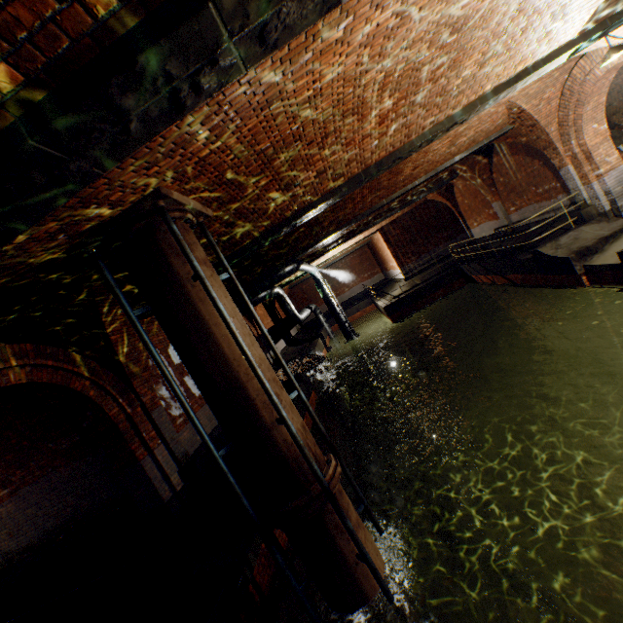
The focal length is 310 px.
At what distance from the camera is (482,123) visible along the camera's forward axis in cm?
940

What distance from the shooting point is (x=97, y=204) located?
3.12 meters

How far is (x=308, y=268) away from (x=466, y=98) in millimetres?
11665

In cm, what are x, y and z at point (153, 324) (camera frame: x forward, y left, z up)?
(810, 411, -34)

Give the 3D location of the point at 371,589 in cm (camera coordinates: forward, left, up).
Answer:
(421, -81, -375)

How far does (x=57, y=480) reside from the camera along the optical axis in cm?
795

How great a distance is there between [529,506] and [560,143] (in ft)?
37.2

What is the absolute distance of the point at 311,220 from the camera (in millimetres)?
9555

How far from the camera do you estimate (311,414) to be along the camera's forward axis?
496 centimetres

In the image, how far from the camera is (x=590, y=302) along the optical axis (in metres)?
9.71

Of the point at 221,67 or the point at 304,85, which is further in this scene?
the point at 304,85

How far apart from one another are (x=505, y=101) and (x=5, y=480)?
1688 cm

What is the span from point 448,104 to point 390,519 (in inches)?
291

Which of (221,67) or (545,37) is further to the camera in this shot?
(545,37)

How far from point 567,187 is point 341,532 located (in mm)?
13476

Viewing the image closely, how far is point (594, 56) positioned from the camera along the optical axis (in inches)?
317

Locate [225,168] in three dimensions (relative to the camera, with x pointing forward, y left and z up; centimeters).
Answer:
(412, 114, 188)

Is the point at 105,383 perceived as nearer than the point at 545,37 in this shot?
No

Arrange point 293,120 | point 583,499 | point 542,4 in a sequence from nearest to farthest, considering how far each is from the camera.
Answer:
point 293,120 < point 542,4 < point 583,499

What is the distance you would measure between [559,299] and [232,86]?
12.9 m

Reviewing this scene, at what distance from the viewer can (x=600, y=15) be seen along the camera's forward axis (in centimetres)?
545

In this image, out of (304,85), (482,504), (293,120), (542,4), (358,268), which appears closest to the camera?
(304,85)

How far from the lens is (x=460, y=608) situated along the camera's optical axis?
7055 mm
